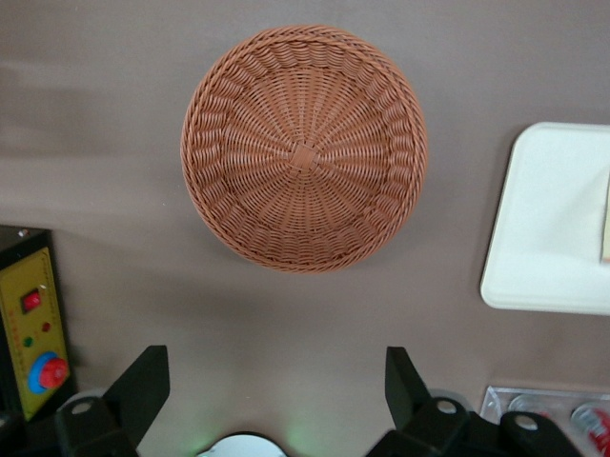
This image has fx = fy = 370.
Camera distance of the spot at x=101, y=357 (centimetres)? 61.7 centimetres
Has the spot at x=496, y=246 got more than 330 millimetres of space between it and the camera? Yep
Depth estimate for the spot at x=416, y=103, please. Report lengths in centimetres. 41.0 centimetres
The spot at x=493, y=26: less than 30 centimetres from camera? Nope
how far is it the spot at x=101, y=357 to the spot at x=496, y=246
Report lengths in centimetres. 65.0 centimetres
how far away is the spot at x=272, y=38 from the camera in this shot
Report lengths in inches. 15.6 inches
